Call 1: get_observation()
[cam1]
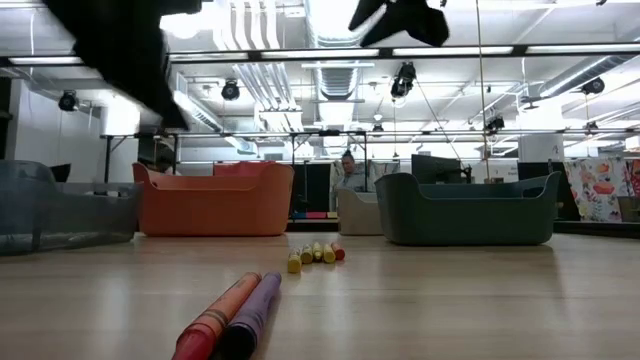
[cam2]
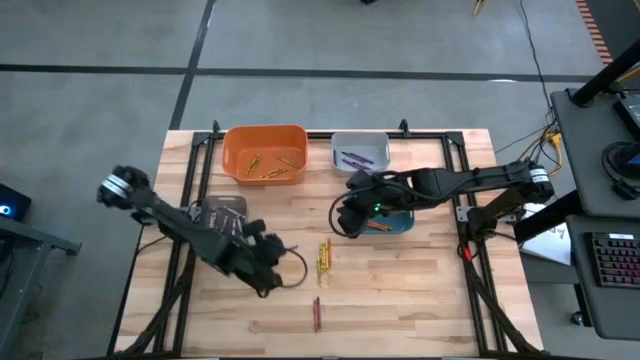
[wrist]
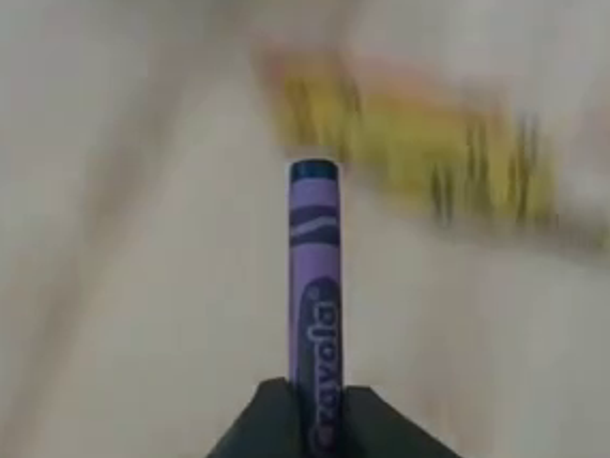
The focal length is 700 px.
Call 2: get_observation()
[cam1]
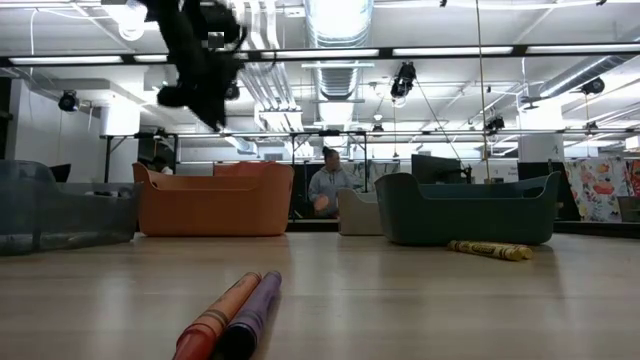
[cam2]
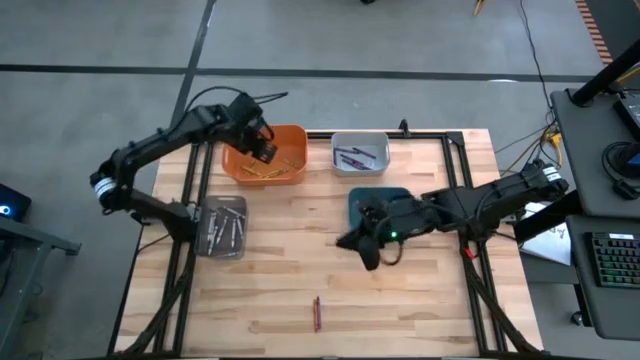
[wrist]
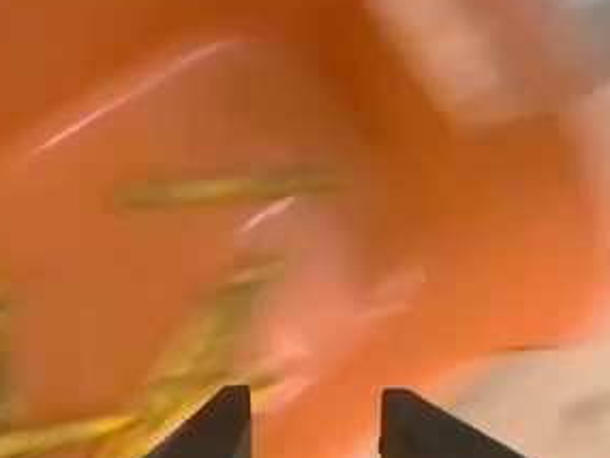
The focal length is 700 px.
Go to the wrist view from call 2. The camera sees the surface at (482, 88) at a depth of 24.1 cm.
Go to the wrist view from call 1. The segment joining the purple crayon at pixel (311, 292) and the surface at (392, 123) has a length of 14.3 cm.
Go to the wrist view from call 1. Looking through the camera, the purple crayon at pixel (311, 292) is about 10.6 cm away.
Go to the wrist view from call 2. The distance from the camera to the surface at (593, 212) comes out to 21.8 cm.
